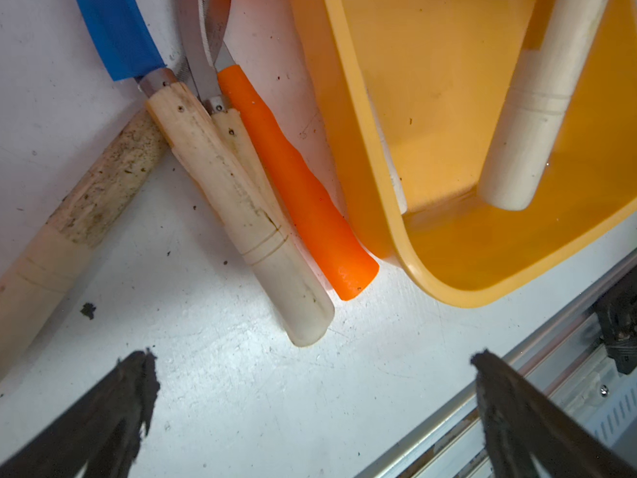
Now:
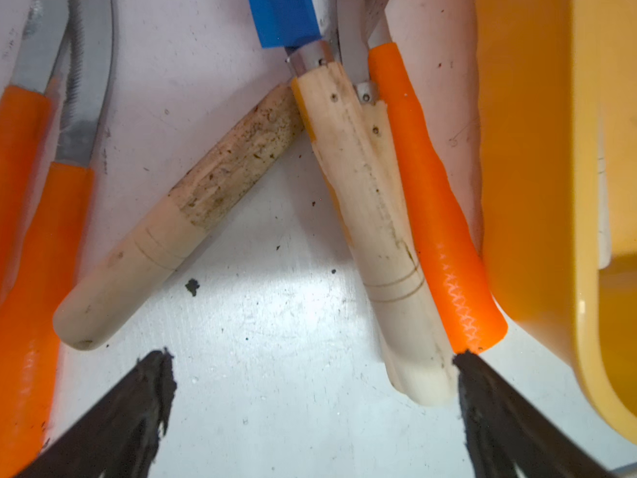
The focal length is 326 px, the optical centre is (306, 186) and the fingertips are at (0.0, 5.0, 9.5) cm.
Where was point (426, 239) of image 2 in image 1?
[297, 213]
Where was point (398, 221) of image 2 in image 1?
[256, 195]
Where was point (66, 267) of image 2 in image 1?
out of view
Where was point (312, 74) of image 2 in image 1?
[159, 93]
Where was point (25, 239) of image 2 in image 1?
out of view
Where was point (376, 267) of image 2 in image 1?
[244, 235]
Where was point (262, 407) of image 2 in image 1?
[182, 408]
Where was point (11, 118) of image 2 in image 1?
out of view
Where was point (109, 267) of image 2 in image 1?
out of view
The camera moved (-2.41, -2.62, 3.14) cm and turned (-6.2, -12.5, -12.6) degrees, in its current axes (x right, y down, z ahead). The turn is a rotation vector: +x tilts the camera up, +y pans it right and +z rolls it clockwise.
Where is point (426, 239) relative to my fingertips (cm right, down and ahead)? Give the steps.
In image 1: (297, 213)
Lens distortion: small
Without the rotation = (297, 213) rotated by (6.2, 12.5, 12.6) degrees = (366, 183)
Parallax in x = 366 - 426 = -60 px
Pixels from centre = 366 - 306 = 60 px
Depth = (focal length · move right - pixels from centre · move ahead) / parallax = (326 · (-2.41) - 60 · 3.14) / (-60) = (-785.66 - 188.4) / (-60) = -974.06 / (-60) = 16.2 cm
Right of the camera = (x - centre x) · depth / focal length = (426 - 306) · 16.2 / 326 = 6.0 cm
Down from the camera = (y - centre y) · depth / focal length = (239 - 186) · 16.2 / 326 = 2.6 cm
Offset = (right, down, depth) - fingertips = (6.0, 2.6, 16.2) - (0.0, 5.0, 9.5) = (6.0, -2.4, 6.7) cm
Would the fingertips close on that exact spot? no
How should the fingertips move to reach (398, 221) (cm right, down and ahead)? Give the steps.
In image 1: (256, 195)
Lens distortion: small
Without the rotation = (256, 195) rotated by (6.2, 12.5, 12.6) degrees = (330, 157)
Parallax in x = 330 - 398 = -68 px
Pixels from centre = 330 - 306 = 24 px
Depth = (focal length · move right - pixels from centre · move ahead) / parallax = (326 · (-2.41) - 24 · 3.14) / (-68) = (-785.66 - 75.36) / (-68) = -861.02 / (-68) = 12.7 cm
Right of the camera = (x - centre x) · depth / focal length = (398 - 306) · 12.7 / 326 = 3.6 cm
Down from the camera = (y - centre y) · depth / focal length = (221 - 186) · 12.7 / 326 = 1.4 cm
Offset = (right, down, depth) - fingertips = (3.6, 1.4, 12.7) - (0.0, 5.0, 9.5) = (3.6, -3.6, 3.2) cm
Would the fingertips close on that exact spot? no
